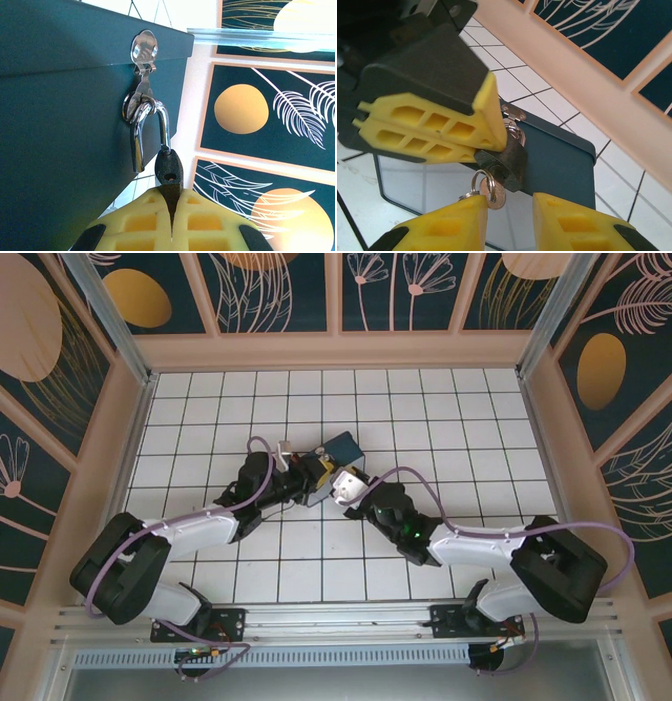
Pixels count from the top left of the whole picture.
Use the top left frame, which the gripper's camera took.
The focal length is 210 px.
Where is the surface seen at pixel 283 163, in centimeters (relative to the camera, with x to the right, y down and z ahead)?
(37.1, 11.6, 65.1)

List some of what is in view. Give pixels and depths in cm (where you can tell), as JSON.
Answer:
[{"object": "padlock", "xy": [168, 170], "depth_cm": 9.3}, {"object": "dark blue box", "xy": [63, 120]}]

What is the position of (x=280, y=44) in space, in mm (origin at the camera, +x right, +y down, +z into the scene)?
(390, -280, 699)

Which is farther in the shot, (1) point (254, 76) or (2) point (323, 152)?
(1) point (254, 76)

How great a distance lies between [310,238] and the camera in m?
0.603

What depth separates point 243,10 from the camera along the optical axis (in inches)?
24.71

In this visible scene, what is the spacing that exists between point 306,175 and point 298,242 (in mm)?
199

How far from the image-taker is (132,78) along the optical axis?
9.5 centimetres

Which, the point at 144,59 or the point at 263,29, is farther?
the point at 263,29

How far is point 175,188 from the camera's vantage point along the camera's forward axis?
8.7cm

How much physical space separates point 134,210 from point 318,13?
0.766 meters

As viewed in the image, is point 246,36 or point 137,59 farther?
point 246,36

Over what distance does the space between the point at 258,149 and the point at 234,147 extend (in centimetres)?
7.7

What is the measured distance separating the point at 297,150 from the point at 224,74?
1.135 feet

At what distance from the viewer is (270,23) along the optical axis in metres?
0.660

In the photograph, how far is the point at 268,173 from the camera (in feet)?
2.155

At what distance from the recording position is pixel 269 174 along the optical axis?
0.656 meters

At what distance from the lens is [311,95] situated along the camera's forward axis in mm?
664
